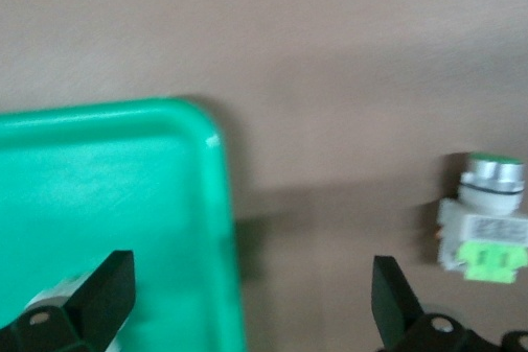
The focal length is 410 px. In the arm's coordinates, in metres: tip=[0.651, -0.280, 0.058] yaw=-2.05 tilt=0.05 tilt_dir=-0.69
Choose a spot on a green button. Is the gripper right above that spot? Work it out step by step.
Green button: at (490, 226)
Going straight down, the gripper lands at: (260, 231)
Error right in the picture ~ 0.115 m
Error up in the picture ~ 0.008 m
Picture right, in the arm's axes = (cos(yaw), sin(yaw)) = (cos(-2.05), sin(-2.05)) = (-0.461, -0.887)
Picture up, in the arm's axes = (-sin(yaw), cos(yaw)) = (0.887, -0.461)
Move = error right * picture right + error up * picture up = 0.115 * (-0.461, -0.887) + 0.008 * (0.887, -0.461) = (-0.046, -0.106) m
Target = tip + move = (0.651, -0.280) + (-0.046, -0.106) = (0.605, -0.386) m
Distance to move = sqrt((-0.046)**2 + (-0.106)**2) = 0.116 m
Lined up (within 0.02 m)? 0.116 >= 0.02, so no
